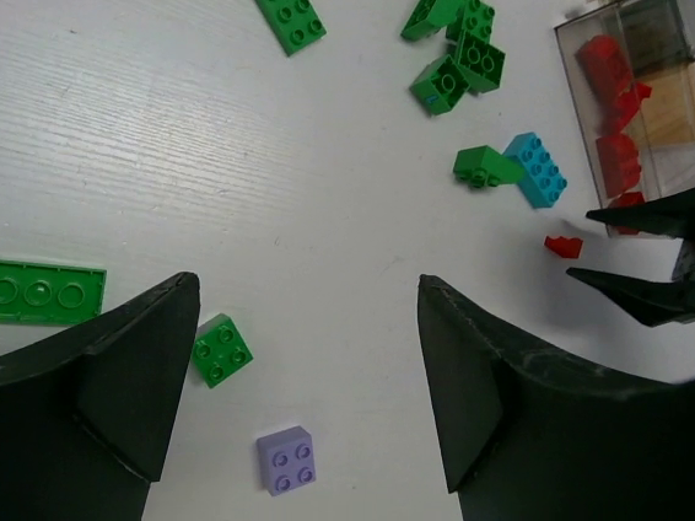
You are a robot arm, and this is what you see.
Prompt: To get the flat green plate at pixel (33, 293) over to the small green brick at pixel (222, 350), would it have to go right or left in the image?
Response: Right.

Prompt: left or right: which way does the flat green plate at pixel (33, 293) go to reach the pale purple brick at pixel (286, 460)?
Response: Right.

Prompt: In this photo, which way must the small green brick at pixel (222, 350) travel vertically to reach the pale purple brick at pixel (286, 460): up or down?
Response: Down.

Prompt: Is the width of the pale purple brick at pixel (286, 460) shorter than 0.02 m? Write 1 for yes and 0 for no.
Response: 0

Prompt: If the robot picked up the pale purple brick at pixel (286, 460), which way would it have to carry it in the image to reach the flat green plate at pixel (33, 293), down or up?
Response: Up.

